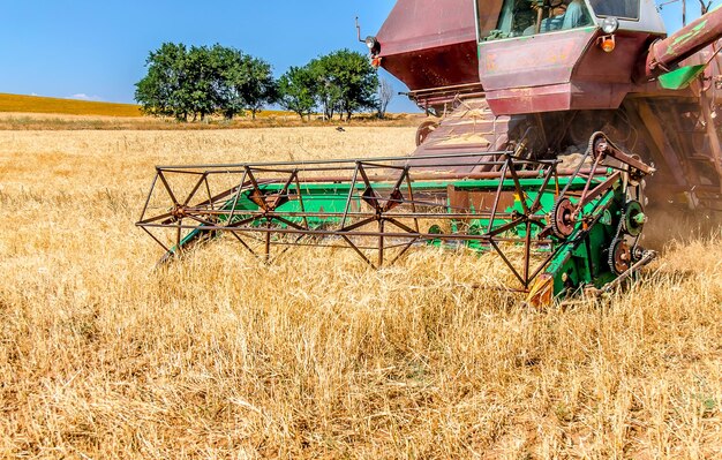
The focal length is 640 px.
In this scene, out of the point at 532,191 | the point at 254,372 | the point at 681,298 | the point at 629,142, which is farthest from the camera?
the point at 629,142

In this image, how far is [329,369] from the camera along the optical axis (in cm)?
276

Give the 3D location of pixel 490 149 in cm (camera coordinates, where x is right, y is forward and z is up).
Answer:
(118, 584, 74)

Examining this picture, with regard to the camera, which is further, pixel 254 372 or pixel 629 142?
pixel 629 142

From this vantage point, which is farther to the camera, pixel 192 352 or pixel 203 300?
pixel 203 300

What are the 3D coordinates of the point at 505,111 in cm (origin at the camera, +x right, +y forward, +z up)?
(118, 520, 97)

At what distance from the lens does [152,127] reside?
111ft

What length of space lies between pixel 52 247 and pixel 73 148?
14.0m

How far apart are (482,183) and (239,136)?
856 inches

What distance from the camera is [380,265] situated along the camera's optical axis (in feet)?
13.5

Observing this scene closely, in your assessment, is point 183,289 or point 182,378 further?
point 183,289

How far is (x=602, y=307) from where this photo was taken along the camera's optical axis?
3314 mm

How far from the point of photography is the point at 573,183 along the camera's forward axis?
168 inches

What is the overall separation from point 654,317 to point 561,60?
2.26m

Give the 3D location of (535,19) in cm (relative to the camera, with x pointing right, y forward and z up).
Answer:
(140, 511, 169)

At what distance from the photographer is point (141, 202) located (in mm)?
8430

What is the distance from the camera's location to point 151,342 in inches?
128

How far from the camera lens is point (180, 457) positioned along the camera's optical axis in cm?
217

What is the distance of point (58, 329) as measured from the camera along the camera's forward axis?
343 centimetres

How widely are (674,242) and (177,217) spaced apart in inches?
155

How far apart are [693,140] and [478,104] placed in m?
2.25

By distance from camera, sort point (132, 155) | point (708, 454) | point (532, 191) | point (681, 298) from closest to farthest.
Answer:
point (708, 454) < point (681, 298) < point (532, 191) < point (132, 155)

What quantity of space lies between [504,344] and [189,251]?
8.66ft
